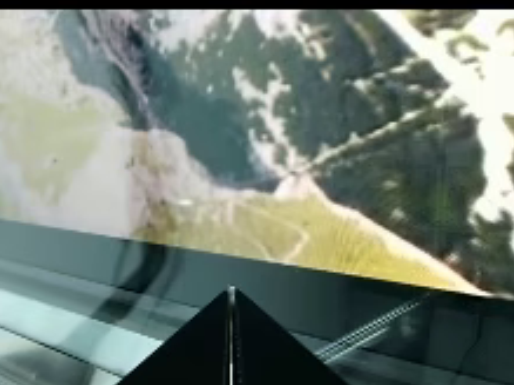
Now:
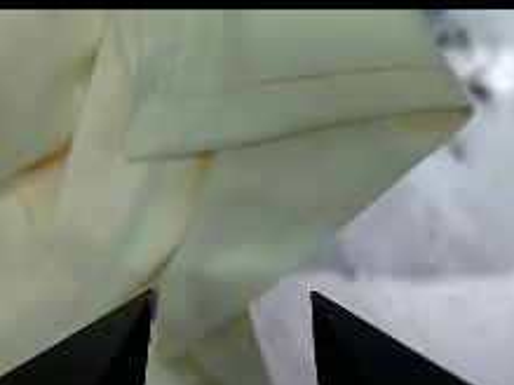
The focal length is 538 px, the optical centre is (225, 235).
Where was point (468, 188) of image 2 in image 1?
out of view
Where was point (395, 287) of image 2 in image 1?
out of view
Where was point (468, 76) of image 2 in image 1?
out of view
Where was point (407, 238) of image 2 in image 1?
out of view
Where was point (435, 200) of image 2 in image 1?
out of view
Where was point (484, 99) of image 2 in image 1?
out of view
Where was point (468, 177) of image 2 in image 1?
out of view
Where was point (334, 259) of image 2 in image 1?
out of view
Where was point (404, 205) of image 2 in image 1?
out of view
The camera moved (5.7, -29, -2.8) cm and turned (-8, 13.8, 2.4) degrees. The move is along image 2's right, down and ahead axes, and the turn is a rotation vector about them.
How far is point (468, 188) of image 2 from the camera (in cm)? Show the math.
In image 1: out of view, so can't triangulate
Depth by eye ≈ 18.0 cm
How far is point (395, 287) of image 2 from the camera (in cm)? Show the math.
In image 1: out of view, so can't triangulate
Depth by eye ≈ 20.1 cm
